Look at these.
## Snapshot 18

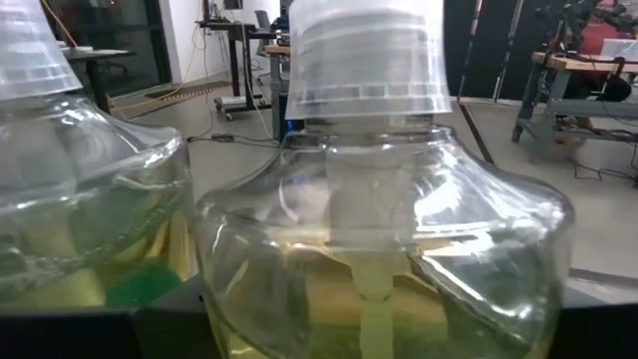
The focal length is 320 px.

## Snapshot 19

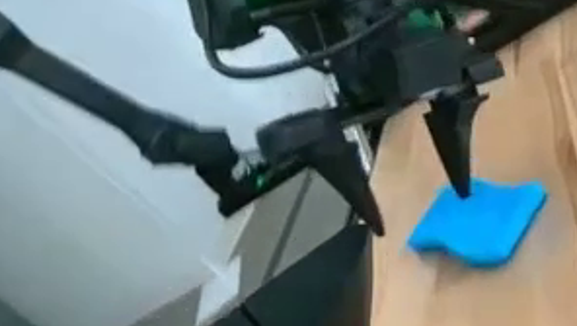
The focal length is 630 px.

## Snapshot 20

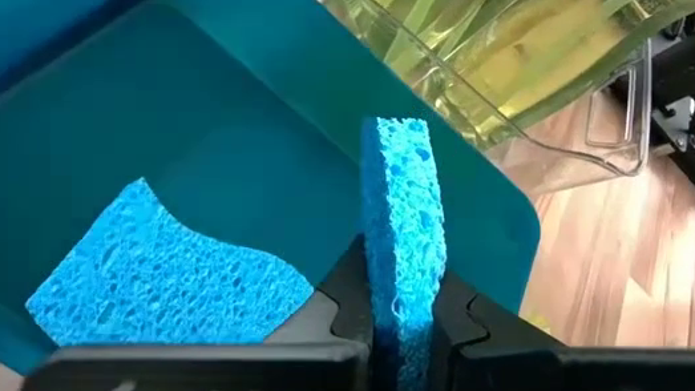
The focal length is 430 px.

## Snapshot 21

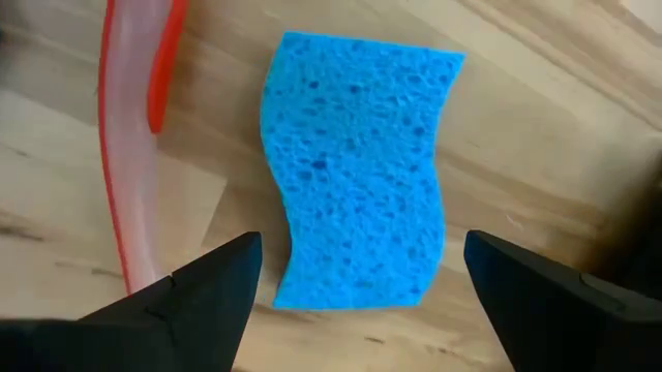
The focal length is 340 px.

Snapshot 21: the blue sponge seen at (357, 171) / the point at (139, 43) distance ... 0.3 ft
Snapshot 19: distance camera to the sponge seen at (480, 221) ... 1.4 ft
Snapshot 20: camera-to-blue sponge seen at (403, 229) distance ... 0.3 ft
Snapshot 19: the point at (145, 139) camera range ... 2.8 ft
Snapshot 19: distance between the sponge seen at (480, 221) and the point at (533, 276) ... 0.2 ft
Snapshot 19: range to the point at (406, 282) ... 1.6 ft
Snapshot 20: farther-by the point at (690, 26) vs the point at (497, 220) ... 0.6 ft
